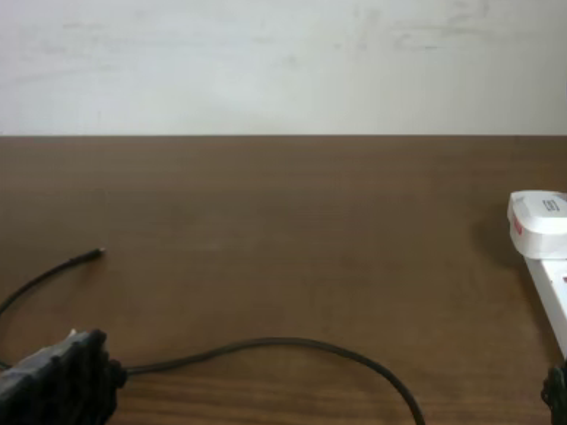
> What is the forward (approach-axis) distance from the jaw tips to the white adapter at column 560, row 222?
0.230 meters
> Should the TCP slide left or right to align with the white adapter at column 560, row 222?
right
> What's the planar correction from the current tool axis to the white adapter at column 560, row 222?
0.159 meters right; 0.096 meters down
